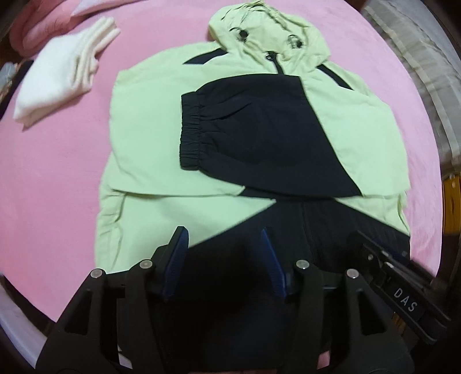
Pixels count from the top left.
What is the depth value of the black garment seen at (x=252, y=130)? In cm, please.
It's roughly 22.6 cm from the lens.
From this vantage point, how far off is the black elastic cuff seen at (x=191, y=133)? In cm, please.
I'd say 22.0 cm.
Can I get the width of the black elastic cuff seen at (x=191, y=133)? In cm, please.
2.6 cm
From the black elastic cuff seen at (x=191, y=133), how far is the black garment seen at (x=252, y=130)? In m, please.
I get 0.081 m.
